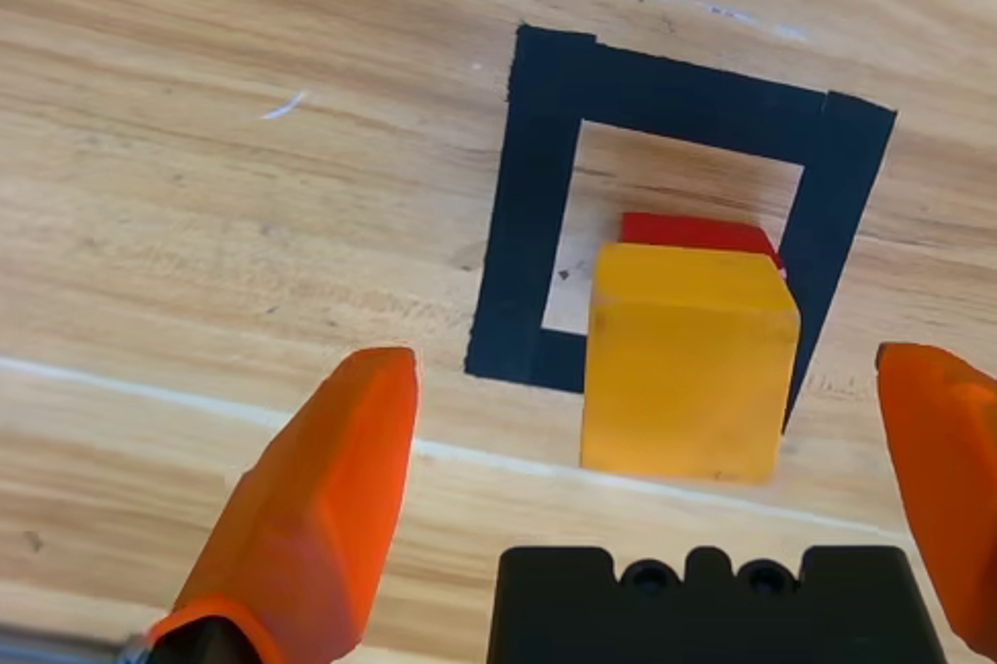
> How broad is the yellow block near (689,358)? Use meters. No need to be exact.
0.04 m
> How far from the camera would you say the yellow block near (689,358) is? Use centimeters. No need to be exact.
16 cm
